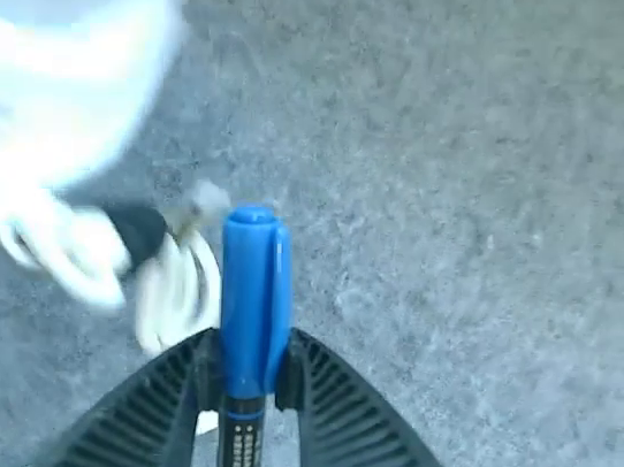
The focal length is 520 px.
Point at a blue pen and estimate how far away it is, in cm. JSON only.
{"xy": [257, 246], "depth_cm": 11.4}
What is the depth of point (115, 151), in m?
0.26
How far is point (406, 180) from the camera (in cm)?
25.6
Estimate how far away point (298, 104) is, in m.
0.26
